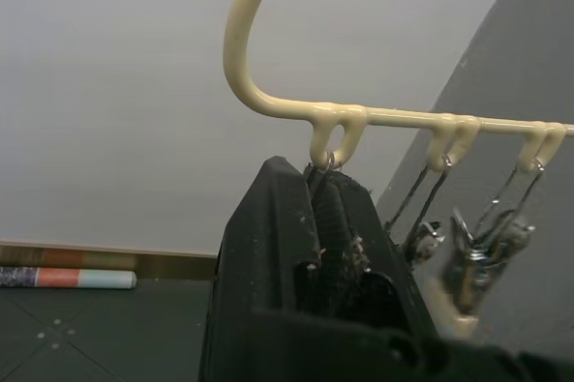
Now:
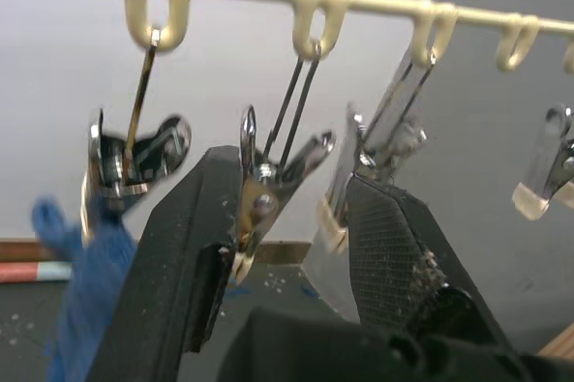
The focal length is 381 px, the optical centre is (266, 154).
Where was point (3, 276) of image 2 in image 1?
[47, 280]
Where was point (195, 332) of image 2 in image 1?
on the gripper
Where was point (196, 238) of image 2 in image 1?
on the gripper
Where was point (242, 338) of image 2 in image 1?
on the gripper
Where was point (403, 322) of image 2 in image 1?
on the gripper
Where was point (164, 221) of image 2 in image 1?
on the gripper
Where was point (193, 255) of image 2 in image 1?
on the gripper
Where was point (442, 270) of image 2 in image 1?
on the gripper
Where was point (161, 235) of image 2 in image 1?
on the gripper
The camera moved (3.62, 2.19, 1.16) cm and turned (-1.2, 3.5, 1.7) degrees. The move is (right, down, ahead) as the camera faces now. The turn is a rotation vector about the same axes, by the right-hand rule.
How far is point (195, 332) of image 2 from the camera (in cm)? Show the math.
Match in image 1: it moves with the camera, so can't triangulate
Estimated depth ~ 6.7 cm
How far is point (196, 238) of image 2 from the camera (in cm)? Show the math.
Match in image 1: it moves with the camera, so can't triangulate
Estimated depth ~ 6.4 cm
